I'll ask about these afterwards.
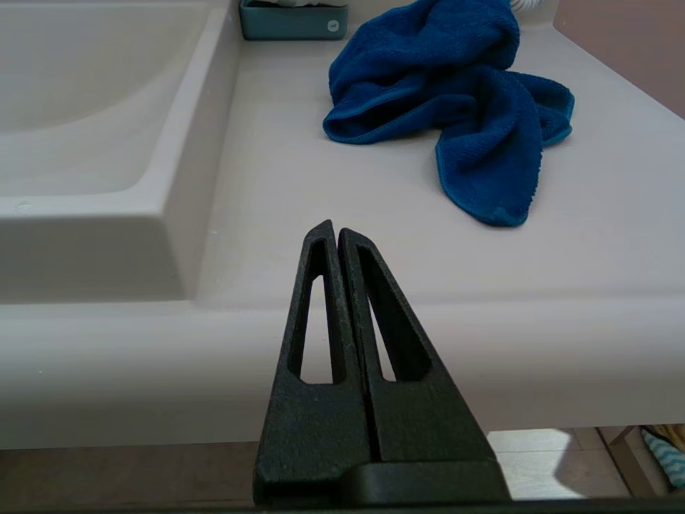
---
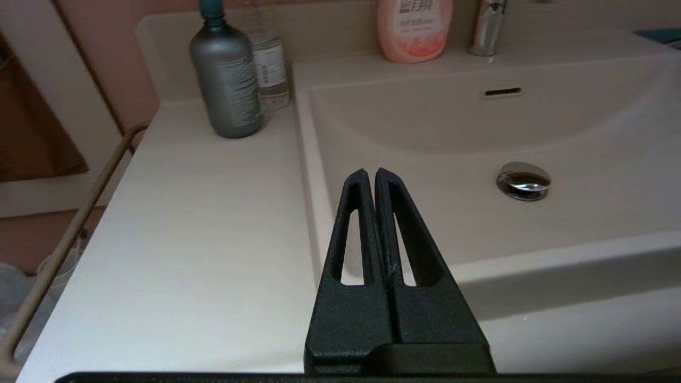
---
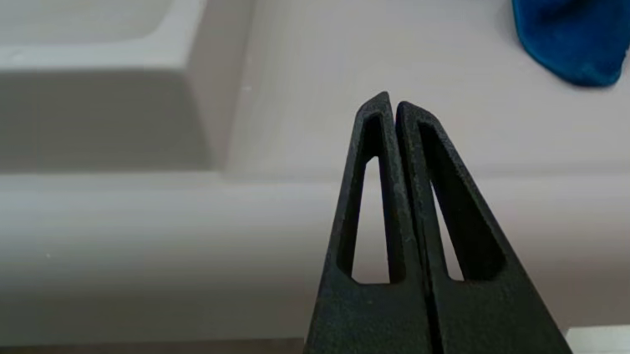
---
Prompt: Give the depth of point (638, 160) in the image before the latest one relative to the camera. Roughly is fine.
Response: Point (638, 160) in the image before the latest one sits 50 centimeters from the camera.

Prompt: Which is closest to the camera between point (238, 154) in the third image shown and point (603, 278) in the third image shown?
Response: Of the two, point (238, 154) in the third image shown and point (603, 278) in the third image shown, the one nearest the camera is point (603, 278) in the third image shown.

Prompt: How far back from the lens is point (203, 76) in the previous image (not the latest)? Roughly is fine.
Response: The distance from the camera to point (203, 76) in the previous image (not the latest) is 41 centimeters.

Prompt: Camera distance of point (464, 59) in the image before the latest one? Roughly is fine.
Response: Point (464, 59) in the image before the latest one sits 53 centimeters from the camera.

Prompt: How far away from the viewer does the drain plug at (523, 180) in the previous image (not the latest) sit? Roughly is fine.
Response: The estimated depth of the drain plug at (523, 180) in the previous image (not the latest) from the camera is 48 centimeters.

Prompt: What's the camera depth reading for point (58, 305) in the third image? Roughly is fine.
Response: Point (58, 305) in the third image appears at a camera distance of 23 centimeters.

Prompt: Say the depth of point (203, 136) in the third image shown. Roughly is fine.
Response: Point (203, 136) in the third image shown sits 22 centimeters from the camera.

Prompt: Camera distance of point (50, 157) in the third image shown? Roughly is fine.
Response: The camera sees point (50, 157) in the third image shown at a depth of 23 centimeters.

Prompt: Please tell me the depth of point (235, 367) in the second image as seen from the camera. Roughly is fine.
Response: The picture puts point (235, 367) in the second image at a depth of 25 centimeters.

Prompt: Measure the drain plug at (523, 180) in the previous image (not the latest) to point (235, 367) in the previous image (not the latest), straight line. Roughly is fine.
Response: The 3D distance between the drain plug at (523, 180) in the previous image (not the latest) and point (235, 367) in the previous image (not the latest) comes to 43 centimeters.

